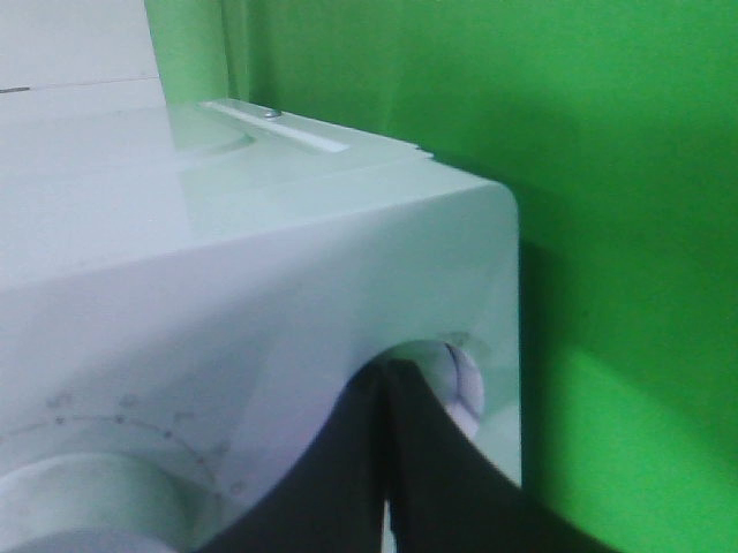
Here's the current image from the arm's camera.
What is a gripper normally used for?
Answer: It is normally used to grasp, push or move things.
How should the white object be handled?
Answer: Press on it gently and steadily so it doesn't slide or tip.
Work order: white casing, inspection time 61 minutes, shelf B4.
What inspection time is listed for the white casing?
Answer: The listed inspection time is 61 minutes.
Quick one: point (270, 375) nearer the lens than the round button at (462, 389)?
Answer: Yes
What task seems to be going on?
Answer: The gripper seems to be pushing into a round part on the front of a white object.
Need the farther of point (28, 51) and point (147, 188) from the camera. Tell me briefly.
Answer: Point (28, 51), it's more distant.
